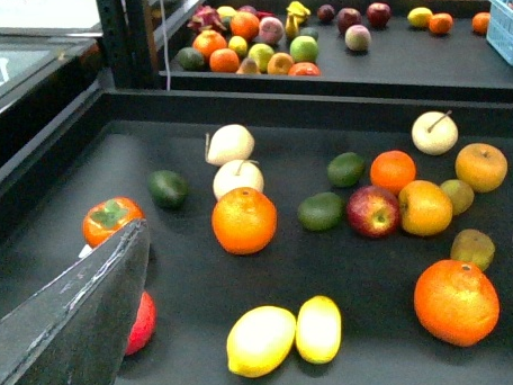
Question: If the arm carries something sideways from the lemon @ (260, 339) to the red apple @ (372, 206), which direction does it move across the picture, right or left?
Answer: Right.

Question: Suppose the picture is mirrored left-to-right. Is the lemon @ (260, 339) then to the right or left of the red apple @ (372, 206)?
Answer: Right.

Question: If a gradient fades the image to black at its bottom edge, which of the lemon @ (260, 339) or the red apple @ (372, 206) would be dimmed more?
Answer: The lemon.

